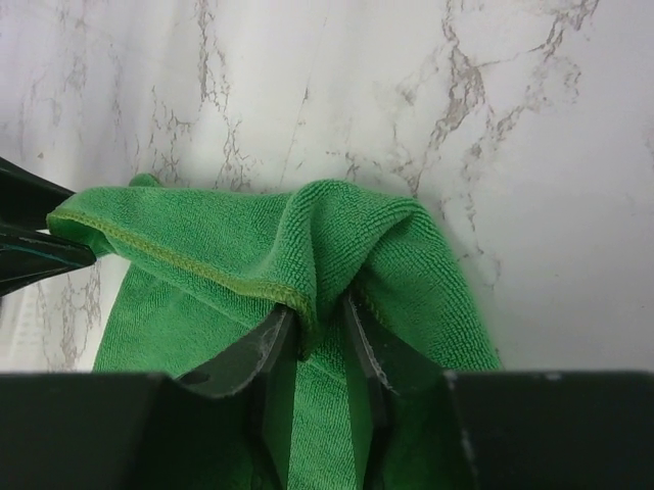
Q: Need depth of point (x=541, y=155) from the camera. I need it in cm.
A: 12.4 cm.
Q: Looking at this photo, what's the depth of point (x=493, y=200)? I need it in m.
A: 0.131 m.
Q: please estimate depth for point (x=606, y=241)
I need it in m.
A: 0.112 m.
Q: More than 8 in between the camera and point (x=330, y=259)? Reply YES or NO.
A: NO.
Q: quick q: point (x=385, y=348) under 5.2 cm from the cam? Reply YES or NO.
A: NO.
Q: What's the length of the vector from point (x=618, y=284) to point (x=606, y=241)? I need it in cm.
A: 1.2 cm.
